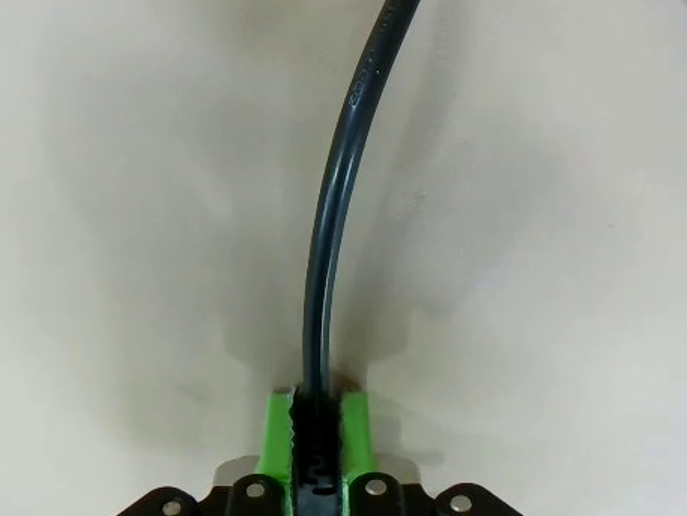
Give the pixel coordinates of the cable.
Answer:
(334, 227)

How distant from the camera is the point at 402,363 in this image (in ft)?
0.497

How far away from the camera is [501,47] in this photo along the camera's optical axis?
121mm

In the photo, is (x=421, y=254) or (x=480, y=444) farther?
(x=480, y=444)

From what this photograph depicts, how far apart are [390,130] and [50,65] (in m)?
0.086

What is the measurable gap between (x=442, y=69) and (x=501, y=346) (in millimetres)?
78

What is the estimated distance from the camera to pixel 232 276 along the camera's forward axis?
0.140 m

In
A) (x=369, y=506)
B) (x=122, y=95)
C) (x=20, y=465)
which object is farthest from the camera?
(x=20, y=465)

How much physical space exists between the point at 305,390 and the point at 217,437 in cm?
4.1

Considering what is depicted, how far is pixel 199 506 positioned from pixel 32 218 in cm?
8.8

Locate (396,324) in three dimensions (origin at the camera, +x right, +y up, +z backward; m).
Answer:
(0.014, -0.018, -0.147)

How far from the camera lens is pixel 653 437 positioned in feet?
0.555

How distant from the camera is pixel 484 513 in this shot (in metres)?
0.094

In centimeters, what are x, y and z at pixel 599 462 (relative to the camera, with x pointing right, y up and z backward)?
(9.2, -7.2, -17.1)

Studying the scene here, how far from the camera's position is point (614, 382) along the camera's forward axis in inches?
6.24

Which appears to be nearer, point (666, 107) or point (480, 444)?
point (666, 107)

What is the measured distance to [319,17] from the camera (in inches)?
4.61

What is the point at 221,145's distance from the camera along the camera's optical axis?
0.127 metres
